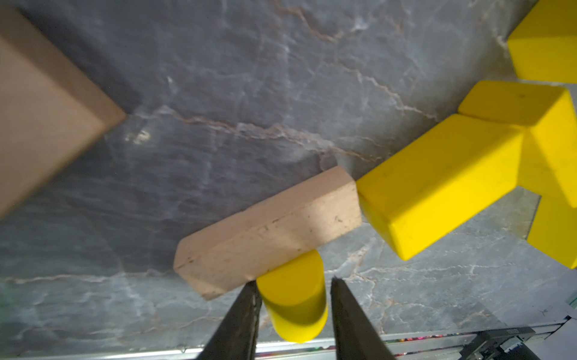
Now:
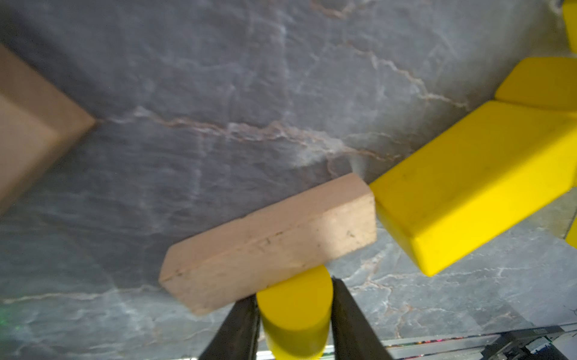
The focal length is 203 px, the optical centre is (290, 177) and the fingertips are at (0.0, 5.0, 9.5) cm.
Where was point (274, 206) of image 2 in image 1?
[272, 197]
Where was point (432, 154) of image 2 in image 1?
[407, 156]
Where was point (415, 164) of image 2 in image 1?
[393, 164]
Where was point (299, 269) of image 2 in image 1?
[294, 254]
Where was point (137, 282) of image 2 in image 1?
[144, 266]
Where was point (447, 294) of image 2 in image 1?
[426, 290]
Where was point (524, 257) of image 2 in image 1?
[492, 256]
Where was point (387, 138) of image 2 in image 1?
[370, 142]
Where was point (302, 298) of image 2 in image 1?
[296, 279]
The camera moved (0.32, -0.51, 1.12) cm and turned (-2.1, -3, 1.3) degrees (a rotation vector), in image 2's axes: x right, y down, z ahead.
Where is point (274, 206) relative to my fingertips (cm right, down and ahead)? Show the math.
In image 1: (272, 197)
Lens distortion: small
Without the rotation = (272, 197) rotated by (2.1, 3, -1.3) degrees = (283, 190)
Parallax in y = 190 - 206 = -16 px
Pixels from centre = 190 - 177 = 13 px
Depth = (focal length * move down - pixels from centre * move ahead) / parallax = (203 * (-0.51) - 13 * 1.12) / (-16) = (-103.53 - 14.56) / (-16) = -118.09 / (-16) = 7.4 cm
Right of the camera = (x - centre x) * depth / focal length = (274 - 290) * 7.4 / 203 = -0.6 cm
Down from the camera = (y - centre y) * depth / focal length = (206 - 177) * 7.4 / 203 = 1.1 cm
From the fingertips = (right, down, depth) - fingertips = (-0.6, 1.1, 7.4) - (0.0, 5.0, 9.5) = (-0.6, -3.9, -2.1) cm
Is that point where the fingertips would close? no
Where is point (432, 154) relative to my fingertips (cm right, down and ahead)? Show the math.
In image 1: (407, 156)
Lens distortion: small, but non-square pixels can throw off triangulation
Estimated depth: about 7.7 cm
Right of the camera = (x - centre x) * depth / focal length = (432 - 290) * 7.7 / 203 = 5.4 cm
Down from the camera = (y - centre y) * depth / focal length = (154 - 177) * 7.7 / 203 = -0.9 cm
From the fingertips = (right, down, depth) - fingertips = (5.4, -0.9, 7.7) - (0.0, 5.0, 9.5) = (5.4, -5.9, -1.8) cm
Is that point where the fingertips would close? no
